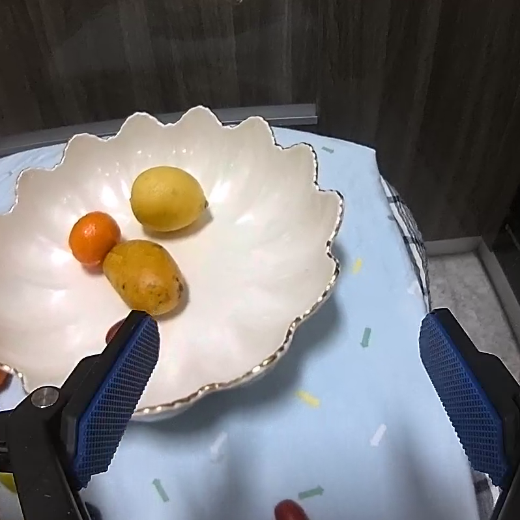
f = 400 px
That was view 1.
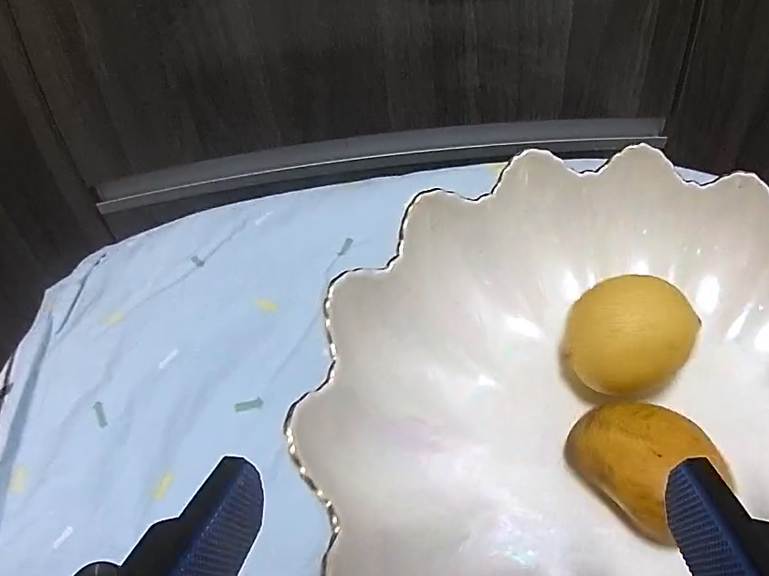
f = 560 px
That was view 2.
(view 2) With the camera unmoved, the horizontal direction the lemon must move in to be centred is left.
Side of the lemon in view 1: left.
